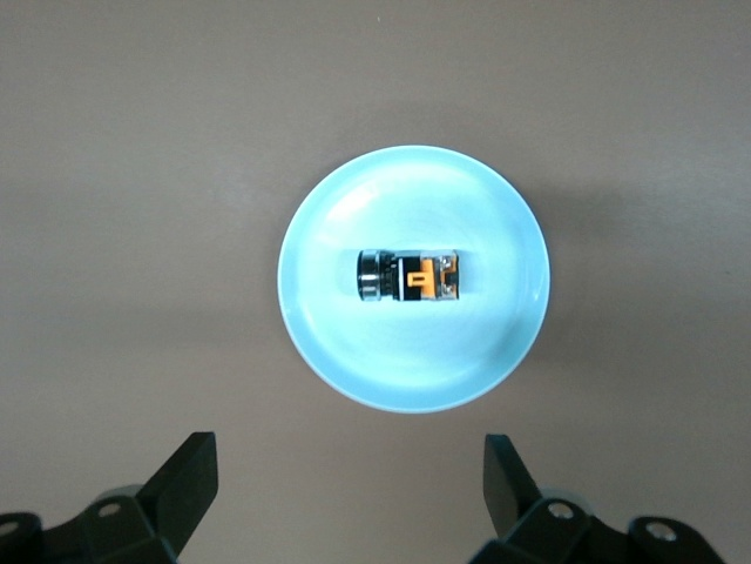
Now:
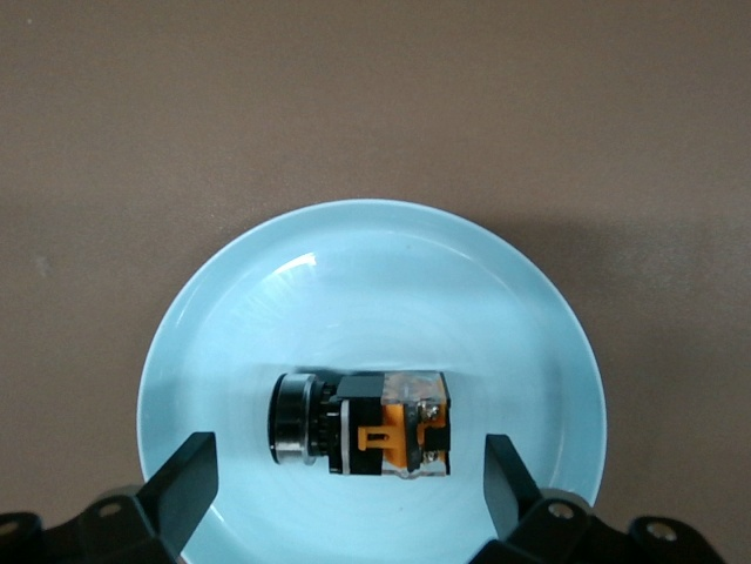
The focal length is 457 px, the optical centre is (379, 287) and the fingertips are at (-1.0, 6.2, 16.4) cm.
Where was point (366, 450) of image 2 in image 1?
[412, 286]
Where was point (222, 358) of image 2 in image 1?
[324, 246]
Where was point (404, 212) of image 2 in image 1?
[430, 153]
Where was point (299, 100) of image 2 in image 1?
[364, 84]
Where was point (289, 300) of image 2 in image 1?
[362, 209]
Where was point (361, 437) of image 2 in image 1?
[409, 278]
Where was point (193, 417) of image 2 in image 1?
[309, 280]
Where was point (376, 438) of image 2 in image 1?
[417, 279]
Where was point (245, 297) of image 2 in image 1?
[336, 208]
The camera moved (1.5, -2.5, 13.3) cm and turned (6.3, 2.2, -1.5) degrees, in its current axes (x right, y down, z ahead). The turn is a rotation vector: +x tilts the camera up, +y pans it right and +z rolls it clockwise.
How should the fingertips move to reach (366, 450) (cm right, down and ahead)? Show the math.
In image 1: (412, 286)
Lens distortion: small
With the camera's turn undone = (412, 286) rotated by (-6.3, -2.2, 1.5) degrees = (394, 337)
Parallax in y = 337 - 450 = -113 px
Pixels from centre = 337 - 287 = 50 px
Depth = (focal length * move down - pixels from centre * move ahead) / parallax = (457 * (-2.5) - 50 * 13.3) / (-113) = (-1142.5 - 665) / (-113) = -1807.5 / (-113) = 16.0 cm
Right of the camera = (x - centre x) * depth / focal length = (366 - 379) * 16.0 / 457 = -0.5 cm
Down from the camera = (y - centre y) * depth / focal length = (450 - 287) * 16.0 / 457 = 5.7 cm
Offset = (right, down, depth) - fingertips = (-0.5, 5.7, 16.0) - (-1.0, 6.2, 16.4) = (0.5, -0.5, -0.4) cm
Between the fingers? yes
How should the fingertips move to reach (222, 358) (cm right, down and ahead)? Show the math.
In image 1: (324, 246)
Lens distortion: small
With the camera's turn undone = (324, 246) rotated by (-6.3, -2.2, 1.5) degrees = (307, 295)
Parallax in x = 307 - 222 = 85 px
Pixels from centre = 307 - 379 = -72 px
Depth = (focal length * move right - pixels from centre * move ahead) / parallax = (457 * 1.5 - (-72) * 13.3) / 85 = (685.5 - (-957.6)) / 85 = 1643.1 / 85 = 19.3 cm
Right of the camera = (x - centre x) * depth / focal length = (222 - 379) * 19.3 / 457 = -6.6 cm
Down from the camera = (y - centre y) * depth / focal length = (358 - 287) * 19.3 / 457 = 3.0 cm
Offset = (right, down, depth) - fingertips = (-6.6, 3.0, 19.3) - (-1.0, 6.2, 16.4) = (-5.6, -3.2, 2.9) cm
Between the fingers? no
